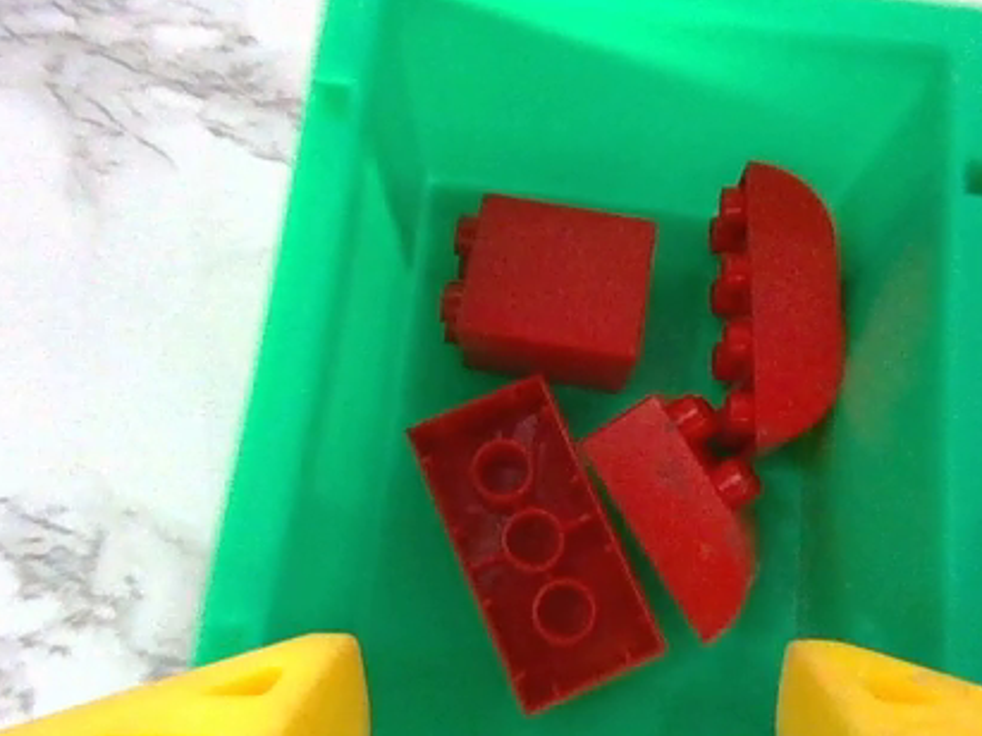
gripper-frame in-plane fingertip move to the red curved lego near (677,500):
0.020 meters right and 0.037 meters down
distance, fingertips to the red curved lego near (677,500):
0.093 meters
